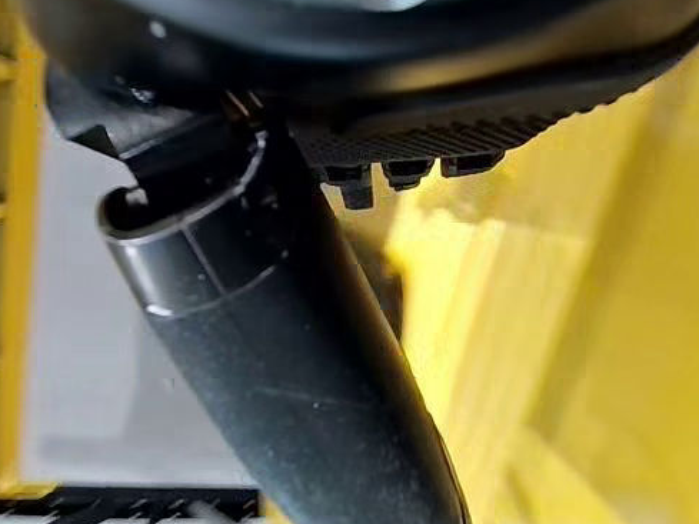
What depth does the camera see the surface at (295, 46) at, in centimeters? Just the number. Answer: 4.4
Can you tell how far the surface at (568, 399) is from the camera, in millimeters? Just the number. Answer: 176
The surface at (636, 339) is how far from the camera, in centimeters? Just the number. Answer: 15.6
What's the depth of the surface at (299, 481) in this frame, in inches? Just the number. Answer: 2.6
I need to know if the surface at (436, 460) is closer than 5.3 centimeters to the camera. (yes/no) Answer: no
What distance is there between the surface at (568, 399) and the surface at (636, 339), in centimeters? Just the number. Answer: 3.8
